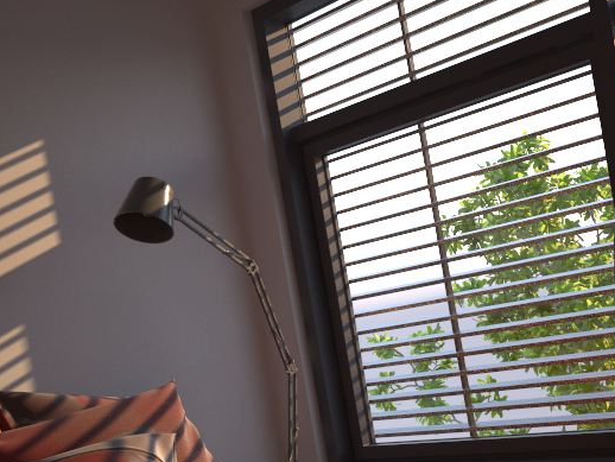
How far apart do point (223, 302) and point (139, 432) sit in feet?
3.92

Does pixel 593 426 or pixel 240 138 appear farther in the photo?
pixel 240 138

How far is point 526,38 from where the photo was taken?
3.50 meters

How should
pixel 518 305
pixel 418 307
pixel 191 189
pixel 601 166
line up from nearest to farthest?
pixel 601 166 < pixel 518 305 < pixel 418 307 < pixel 191 189

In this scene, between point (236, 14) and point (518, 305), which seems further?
point (236, 14)

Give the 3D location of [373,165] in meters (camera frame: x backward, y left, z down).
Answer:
(-4.09, -0.25, -0.25)

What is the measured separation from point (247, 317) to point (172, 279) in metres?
0.39

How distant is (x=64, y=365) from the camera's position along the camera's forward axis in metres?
3.68

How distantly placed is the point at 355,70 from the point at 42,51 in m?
1.17

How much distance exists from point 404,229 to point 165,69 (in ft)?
3.76

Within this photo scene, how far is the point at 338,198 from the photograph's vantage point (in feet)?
13.9

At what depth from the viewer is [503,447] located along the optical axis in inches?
143

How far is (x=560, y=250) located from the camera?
11.5ft

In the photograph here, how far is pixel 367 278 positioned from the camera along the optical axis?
4141 millimetres

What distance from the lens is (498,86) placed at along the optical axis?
3605mm

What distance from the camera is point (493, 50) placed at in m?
3.59

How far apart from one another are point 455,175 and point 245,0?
3.82 feet

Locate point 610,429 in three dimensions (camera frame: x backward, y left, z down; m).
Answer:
(-3.39, -1.00, 0.65)

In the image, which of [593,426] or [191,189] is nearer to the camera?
[593,426]

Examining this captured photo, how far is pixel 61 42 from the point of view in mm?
3940

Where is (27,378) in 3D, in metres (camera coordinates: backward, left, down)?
(-3.57, 0.96, 0.50)

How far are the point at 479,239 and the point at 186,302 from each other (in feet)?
3.81

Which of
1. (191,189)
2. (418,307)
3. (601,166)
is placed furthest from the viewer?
(191,189)
